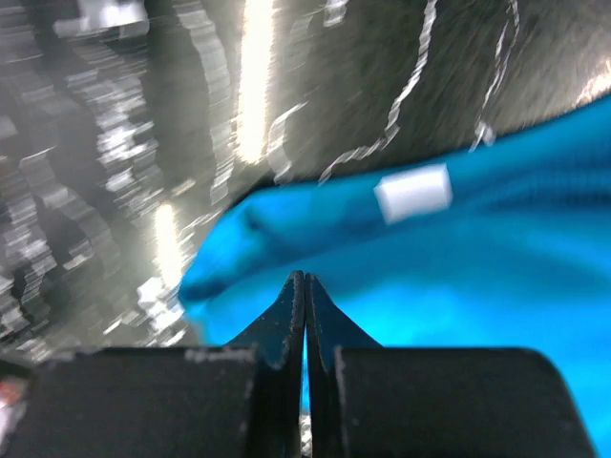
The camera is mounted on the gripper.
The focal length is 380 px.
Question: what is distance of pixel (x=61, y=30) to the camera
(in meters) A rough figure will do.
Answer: ~0.15 m.

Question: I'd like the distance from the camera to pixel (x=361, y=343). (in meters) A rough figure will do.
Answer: ~0.08 m.

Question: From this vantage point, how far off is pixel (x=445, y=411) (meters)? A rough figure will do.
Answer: ~0.03 m.

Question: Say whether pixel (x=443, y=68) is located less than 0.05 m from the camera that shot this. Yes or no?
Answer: No.

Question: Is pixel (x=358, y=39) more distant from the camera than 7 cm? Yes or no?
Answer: Yes.

